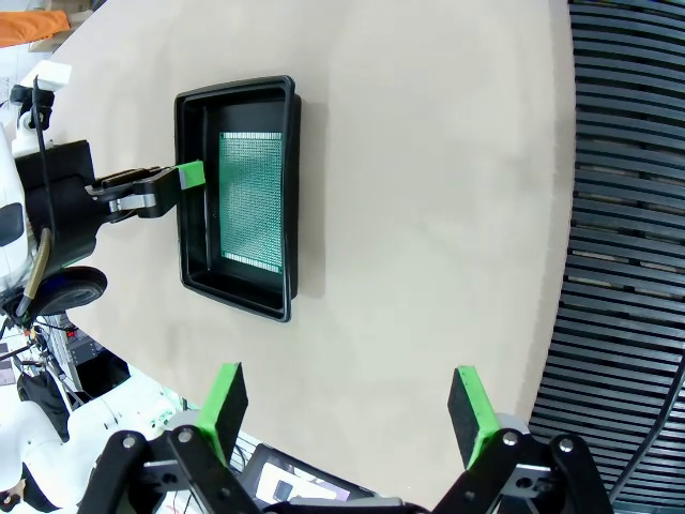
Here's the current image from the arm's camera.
In camera coordinates, the tray located at <238, 94> has a depth of 11.2 inches.
The camera depth at the spot at <600, 304> is 7.3 inches.
Seen from the camera, the BCB located at <252, 198> lies at a depth of 12.8 inches.
The camera sees the spot at <391, 76> at a depth of 9.2 inches.
Given the spot at <611, 473> and the spot at <203, 326>, the farther one from the lens is the spot at <203, 326>.
The distance between the camera and the spot at <511, 106> comes out to 7.9 inches.
The camera sees the spot at <557, 349> at a depth of 8.1 inches.
